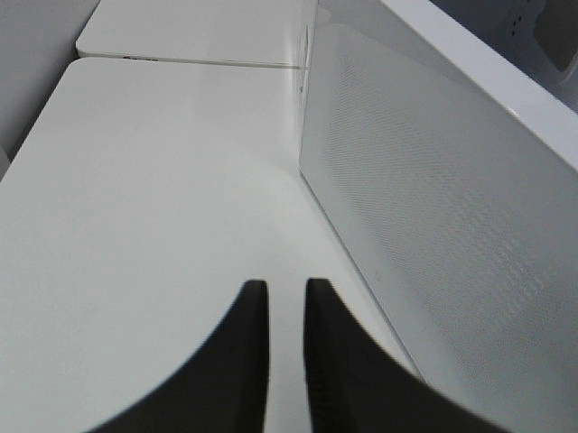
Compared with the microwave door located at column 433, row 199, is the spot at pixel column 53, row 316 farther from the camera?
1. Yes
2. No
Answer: 1
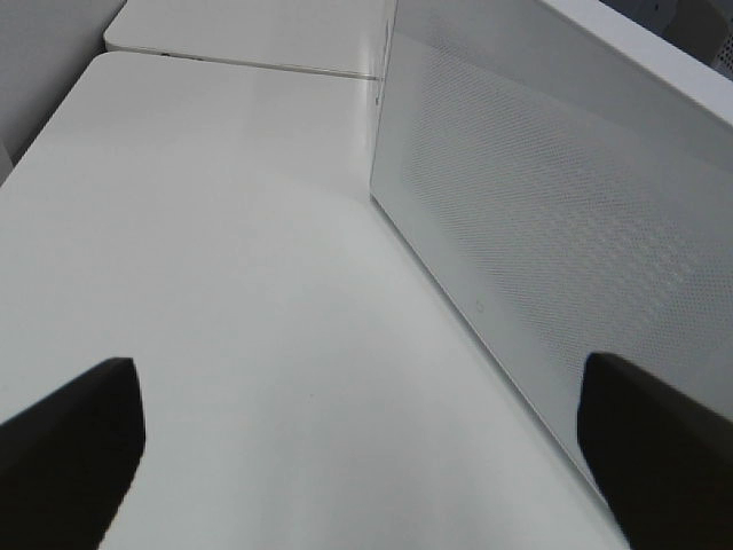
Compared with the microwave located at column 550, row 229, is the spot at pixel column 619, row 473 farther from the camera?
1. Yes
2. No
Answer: 2
